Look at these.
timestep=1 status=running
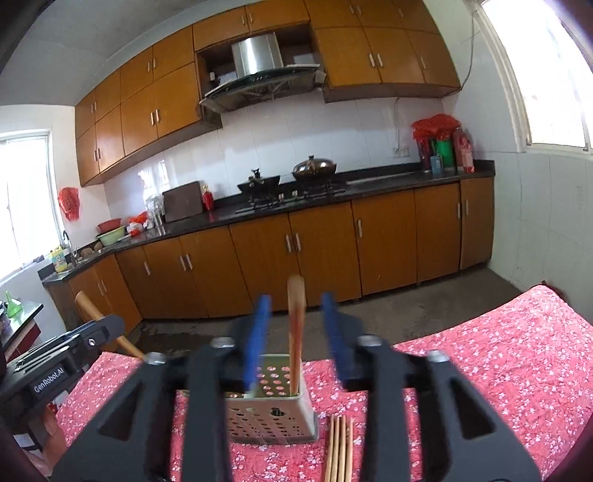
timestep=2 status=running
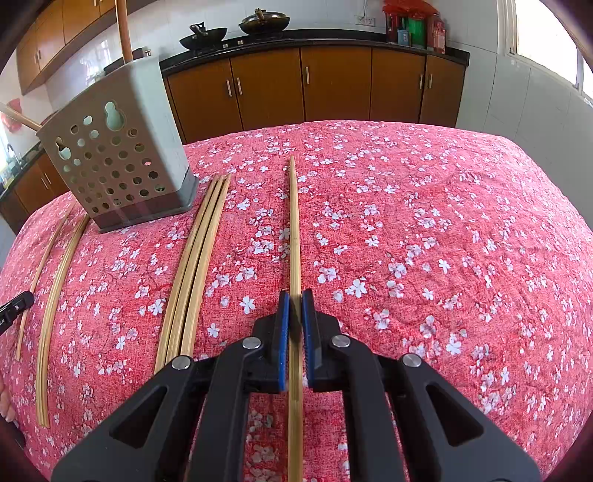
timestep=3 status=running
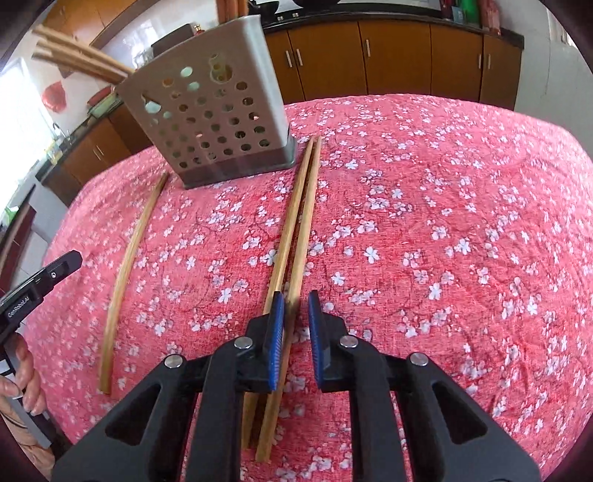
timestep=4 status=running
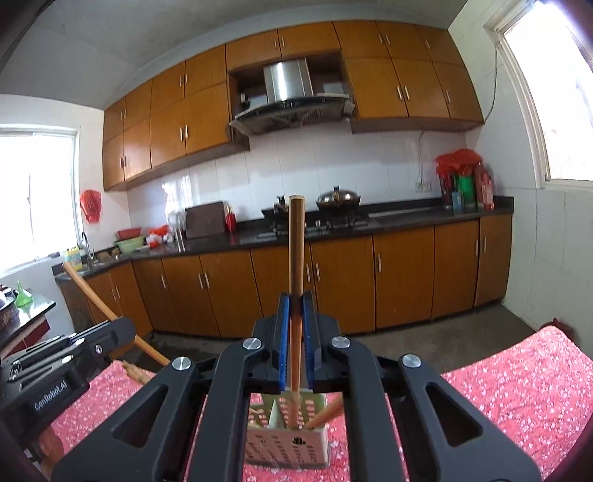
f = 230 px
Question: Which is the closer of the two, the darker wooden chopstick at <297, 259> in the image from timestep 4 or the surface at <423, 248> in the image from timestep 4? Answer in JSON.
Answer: {"value": "darker wooden chopstick at <297, 259> in the image from timestep 4"}

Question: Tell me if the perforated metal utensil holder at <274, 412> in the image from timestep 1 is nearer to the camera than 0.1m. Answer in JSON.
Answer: {"value": false}

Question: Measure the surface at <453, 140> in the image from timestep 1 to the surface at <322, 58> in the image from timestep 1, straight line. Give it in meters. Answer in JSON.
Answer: {"value_m": 1.17}

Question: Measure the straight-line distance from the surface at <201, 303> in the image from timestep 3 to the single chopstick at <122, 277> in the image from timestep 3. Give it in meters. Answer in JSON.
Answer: {"value_m": 0.11}

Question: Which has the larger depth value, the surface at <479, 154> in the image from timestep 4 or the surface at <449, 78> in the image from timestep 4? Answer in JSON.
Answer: {"value": "surface at <479, 154> in the image from timestep 4"}

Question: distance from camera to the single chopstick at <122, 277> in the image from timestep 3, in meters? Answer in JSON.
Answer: {"value_m": 0.17}

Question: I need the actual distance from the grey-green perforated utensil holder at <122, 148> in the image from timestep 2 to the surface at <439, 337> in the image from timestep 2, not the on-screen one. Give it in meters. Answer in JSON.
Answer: {"value_m": 0.25}

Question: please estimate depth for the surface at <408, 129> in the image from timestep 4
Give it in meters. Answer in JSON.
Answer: {"value_m": 1.59}

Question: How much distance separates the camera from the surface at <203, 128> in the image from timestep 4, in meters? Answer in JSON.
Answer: {"value_m": 1.50}

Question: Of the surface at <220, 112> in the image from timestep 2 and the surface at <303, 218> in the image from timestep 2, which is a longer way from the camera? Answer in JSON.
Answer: {"value": "surface at <220, 112> in the image from timestep 2"}

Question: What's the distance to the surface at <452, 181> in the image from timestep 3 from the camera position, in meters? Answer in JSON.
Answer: {"value_m": 0.15}

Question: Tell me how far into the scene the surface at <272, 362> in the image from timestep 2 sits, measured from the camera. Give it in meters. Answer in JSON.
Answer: {"value_m": 0.07}

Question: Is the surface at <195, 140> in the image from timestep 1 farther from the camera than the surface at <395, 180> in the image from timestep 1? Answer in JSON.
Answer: {"value": true}

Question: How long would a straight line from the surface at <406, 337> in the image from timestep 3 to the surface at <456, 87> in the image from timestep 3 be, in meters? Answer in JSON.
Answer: {"value_m": 1.58}

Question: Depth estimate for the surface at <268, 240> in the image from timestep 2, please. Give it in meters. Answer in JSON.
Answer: {"value_m": 0.16}

